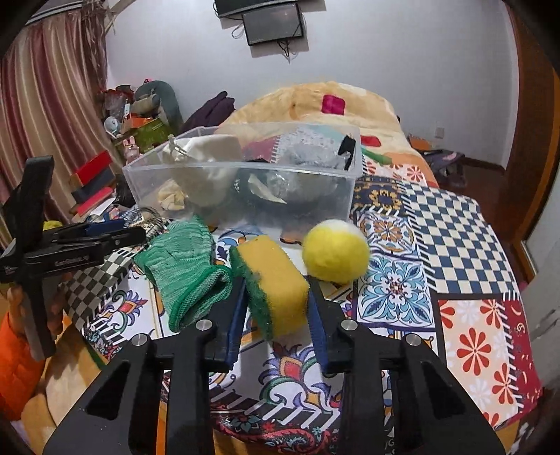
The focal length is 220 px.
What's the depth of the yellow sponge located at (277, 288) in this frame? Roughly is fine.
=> Approx. 107 millimetres
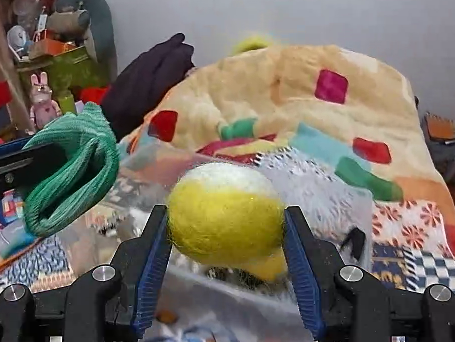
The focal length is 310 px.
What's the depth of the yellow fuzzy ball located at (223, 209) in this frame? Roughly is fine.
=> Approx. 101 millimetres
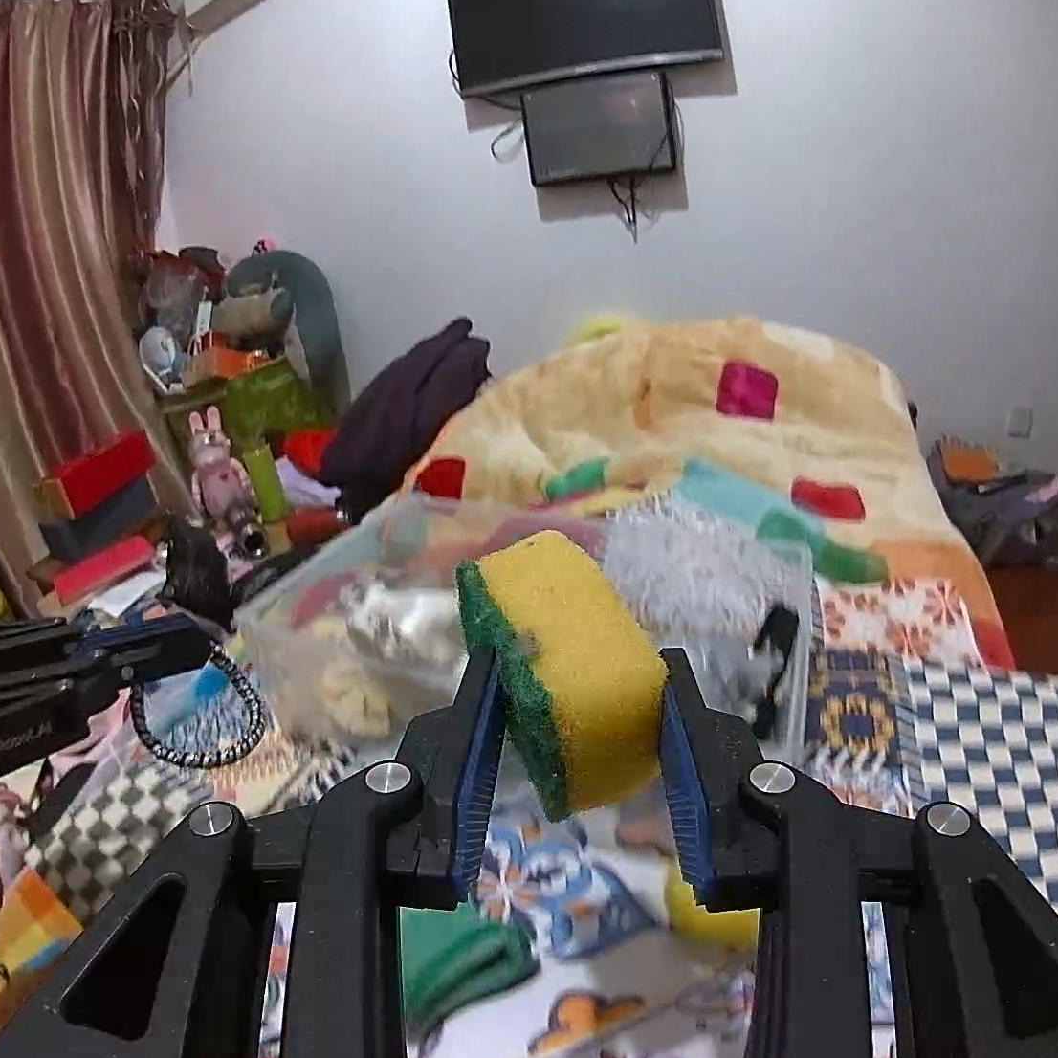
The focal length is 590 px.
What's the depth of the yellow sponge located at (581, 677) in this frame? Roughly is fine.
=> Approx. 108 millimetres
